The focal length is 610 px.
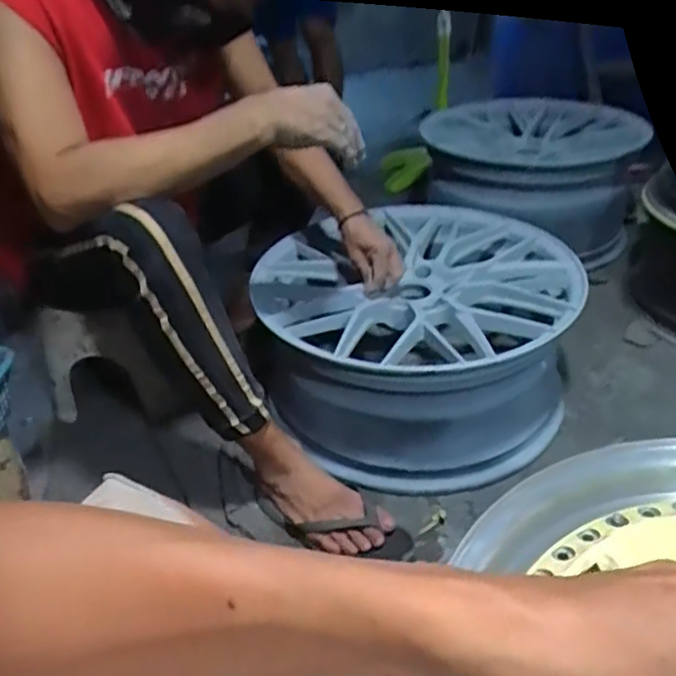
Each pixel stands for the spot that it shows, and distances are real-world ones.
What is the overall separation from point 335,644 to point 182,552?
64 mm

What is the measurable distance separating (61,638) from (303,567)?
0.090m

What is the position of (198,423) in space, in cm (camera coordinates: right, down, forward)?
(-24.7, 15.2, 109.0)

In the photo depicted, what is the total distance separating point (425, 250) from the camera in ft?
3.822

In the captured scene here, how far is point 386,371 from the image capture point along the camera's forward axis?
84.8 centimetres

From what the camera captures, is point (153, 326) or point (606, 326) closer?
point (153, 326)

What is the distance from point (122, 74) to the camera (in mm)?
777

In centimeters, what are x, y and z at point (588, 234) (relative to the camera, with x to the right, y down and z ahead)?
(58.5, -24.1, 143.7)

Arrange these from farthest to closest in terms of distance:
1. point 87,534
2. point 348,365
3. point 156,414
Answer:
1. point 156,414
2. point 348,365
3. point 87,534

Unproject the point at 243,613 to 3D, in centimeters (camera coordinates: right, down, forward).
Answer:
(-3.3, 9.6, 21.4)

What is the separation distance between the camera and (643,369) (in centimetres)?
117.4

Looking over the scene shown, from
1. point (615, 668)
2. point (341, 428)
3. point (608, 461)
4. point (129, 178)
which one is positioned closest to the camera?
point (615, 668)

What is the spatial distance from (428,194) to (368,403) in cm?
73.7

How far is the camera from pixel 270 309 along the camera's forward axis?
3.328ft

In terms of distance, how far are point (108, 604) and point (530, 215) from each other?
1372mm

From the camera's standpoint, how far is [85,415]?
46.54 inches

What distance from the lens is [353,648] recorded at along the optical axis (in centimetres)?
21.0

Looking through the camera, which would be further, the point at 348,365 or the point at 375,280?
the point at 375,280

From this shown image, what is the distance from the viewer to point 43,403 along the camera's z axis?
117.3cm

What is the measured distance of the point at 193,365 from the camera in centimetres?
75.2

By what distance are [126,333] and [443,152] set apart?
813mm

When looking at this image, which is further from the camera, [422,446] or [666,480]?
[422,446]

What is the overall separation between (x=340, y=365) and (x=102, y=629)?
655 mm
